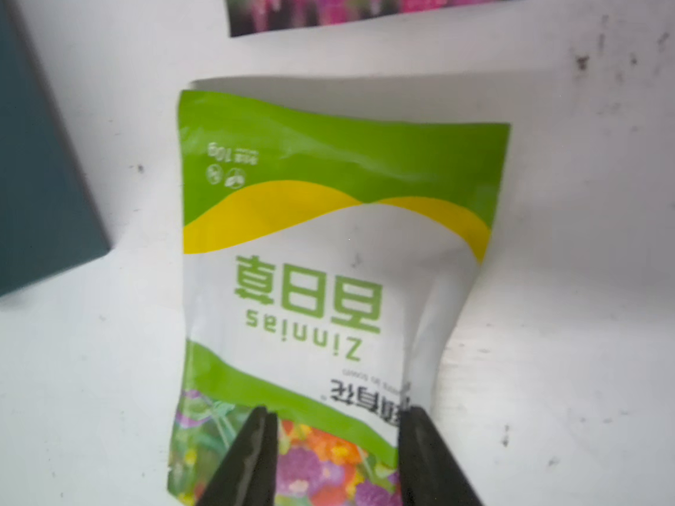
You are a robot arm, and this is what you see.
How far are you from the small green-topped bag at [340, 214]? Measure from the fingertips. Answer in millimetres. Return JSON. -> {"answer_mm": 61}
